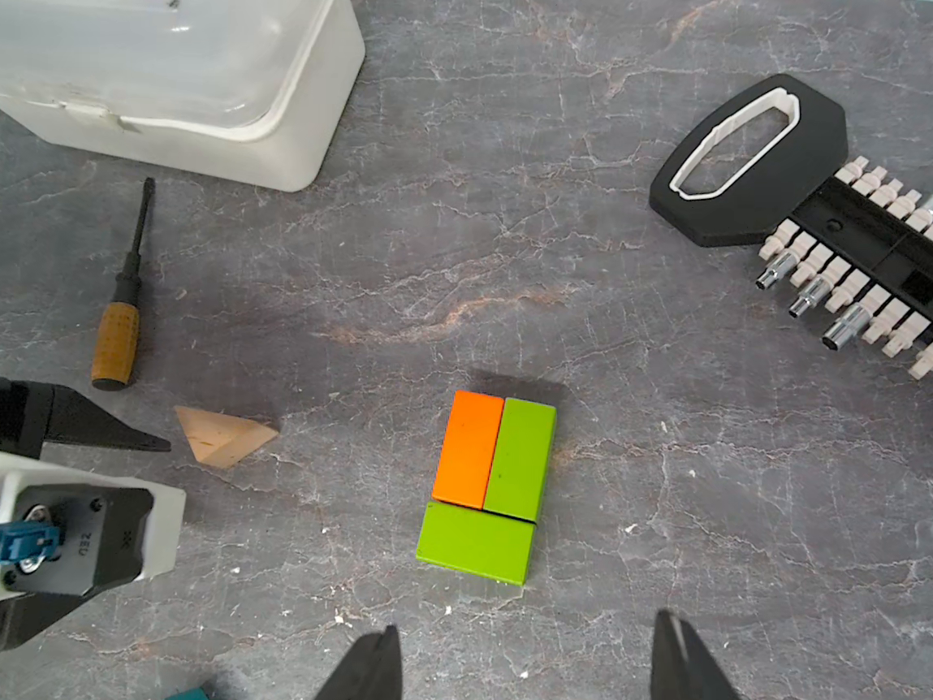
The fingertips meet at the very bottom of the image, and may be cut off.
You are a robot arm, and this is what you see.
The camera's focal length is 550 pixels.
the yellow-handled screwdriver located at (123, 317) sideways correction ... left 27.2 cm
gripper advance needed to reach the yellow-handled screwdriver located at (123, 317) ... 28.6 cm
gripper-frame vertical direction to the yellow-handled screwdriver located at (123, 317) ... down
